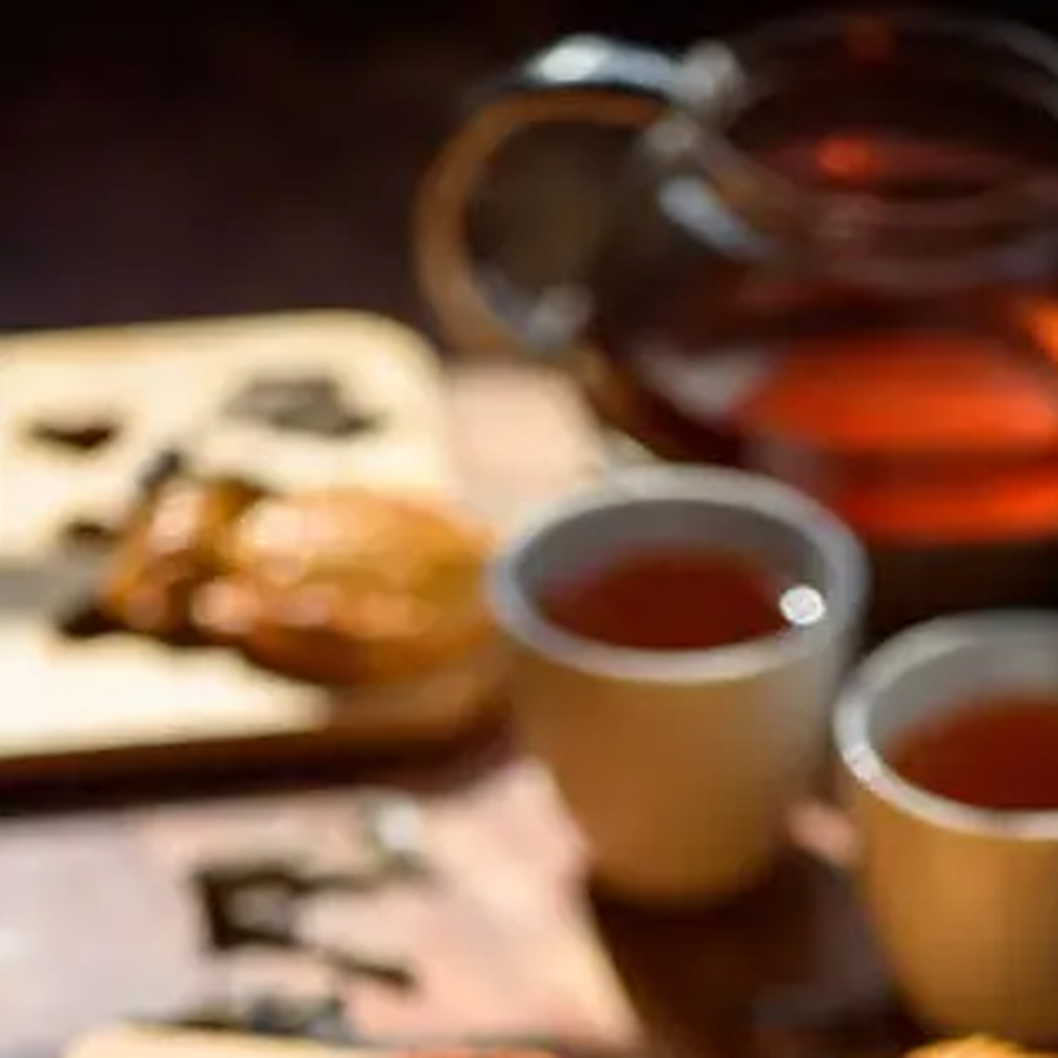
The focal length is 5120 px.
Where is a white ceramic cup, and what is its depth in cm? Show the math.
Pixel: (1022, 868)
Edge pixels: (1006, 1036), (1042, 614)
Apparent span = sqrt((1042 - 1006)^2 + (1036 - 614)^2) = 424 px
Actual span ≈ 7.7 cm
Distance from the camera = focal length * actual span / apparent span = 5120 * 7.7 / 424 = 93.0 cm
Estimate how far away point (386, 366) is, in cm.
114.4
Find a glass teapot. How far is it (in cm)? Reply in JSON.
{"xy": [848, 269], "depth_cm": 100.7}
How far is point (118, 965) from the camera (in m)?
0.971
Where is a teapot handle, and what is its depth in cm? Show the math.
Pixel: (473, 162)
Edge pixels: (446, 339), (600, 38)
Apparent span = sqrt((600 - 446)^2 + (339 - 38)^2) = 338 px
Actual span ≈ 7.1 cm
Distance from the camera = focal length * actual span / apparent span = 5120 * 7.1 / 338 = 107.6 cm
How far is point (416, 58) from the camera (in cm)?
135.0
